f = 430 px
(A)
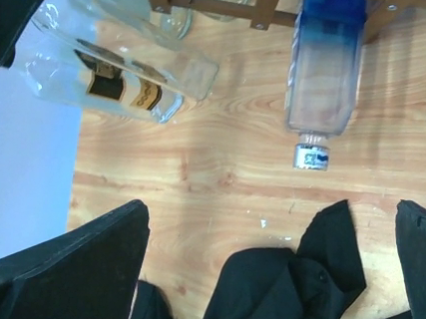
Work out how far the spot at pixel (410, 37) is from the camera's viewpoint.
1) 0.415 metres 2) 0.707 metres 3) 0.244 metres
1)
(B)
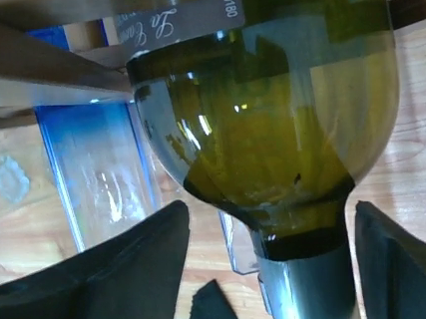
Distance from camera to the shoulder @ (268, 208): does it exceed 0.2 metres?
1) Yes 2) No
2)
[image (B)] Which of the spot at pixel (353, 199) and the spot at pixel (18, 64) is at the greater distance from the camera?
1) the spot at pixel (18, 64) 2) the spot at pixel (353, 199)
2)
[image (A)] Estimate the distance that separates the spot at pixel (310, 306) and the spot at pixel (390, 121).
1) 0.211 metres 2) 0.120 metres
1)
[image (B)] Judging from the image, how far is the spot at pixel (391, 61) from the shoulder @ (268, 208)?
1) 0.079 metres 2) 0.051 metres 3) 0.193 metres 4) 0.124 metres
2)
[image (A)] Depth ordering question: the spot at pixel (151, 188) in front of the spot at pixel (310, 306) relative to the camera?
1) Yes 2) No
2)
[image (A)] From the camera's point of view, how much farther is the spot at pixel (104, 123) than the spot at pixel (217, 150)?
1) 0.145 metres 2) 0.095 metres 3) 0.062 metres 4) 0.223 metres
4)
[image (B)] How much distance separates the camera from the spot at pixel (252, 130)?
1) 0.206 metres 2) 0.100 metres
2)
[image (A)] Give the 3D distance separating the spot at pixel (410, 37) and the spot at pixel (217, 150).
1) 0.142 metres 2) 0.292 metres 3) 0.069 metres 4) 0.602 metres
2)
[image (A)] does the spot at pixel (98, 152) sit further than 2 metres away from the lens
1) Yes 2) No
2)
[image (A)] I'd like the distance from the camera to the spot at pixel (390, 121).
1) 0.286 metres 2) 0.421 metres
2)
